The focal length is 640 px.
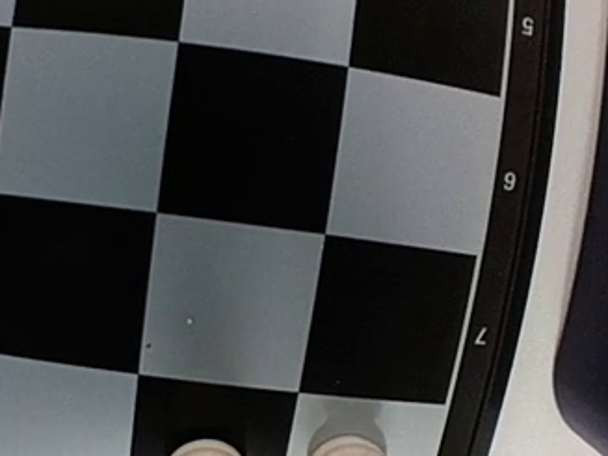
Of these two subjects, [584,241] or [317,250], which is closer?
[317,250]

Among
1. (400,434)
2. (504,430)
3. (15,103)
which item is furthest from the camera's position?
(504,430)

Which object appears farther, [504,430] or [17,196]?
[504,430]

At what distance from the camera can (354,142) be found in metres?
0.12

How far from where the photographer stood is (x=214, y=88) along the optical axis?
0.11 m

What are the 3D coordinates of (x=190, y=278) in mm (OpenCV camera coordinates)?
(-21, 9, 117)

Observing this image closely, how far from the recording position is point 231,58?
11.3cm

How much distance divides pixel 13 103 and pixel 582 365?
134mm

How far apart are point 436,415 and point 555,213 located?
0.06 metres

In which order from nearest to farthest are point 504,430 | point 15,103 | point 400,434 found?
1. point 15,103
2. point 400,434
3. point 504,430

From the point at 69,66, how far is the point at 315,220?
0.05 meters

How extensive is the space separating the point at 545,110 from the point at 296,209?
0.183 feet

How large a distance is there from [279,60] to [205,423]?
71 millimetres

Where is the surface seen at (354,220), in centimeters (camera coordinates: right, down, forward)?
(0.9, -0.1, 12.1)

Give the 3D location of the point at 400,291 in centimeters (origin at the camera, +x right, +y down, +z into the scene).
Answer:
(1.9, 1.2, 12.4)

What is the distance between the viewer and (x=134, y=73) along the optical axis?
111mm

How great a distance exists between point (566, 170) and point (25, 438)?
0.13m

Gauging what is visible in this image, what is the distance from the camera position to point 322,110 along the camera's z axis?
11.7 cm

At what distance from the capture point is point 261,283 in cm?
11.9

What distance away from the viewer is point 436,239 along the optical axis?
0.12 metres

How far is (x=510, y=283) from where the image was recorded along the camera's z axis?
127 millimetres

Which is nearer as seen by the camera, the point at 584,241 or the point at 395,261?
the point at 395,261

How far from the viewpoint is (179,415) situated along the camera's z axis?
120 mm
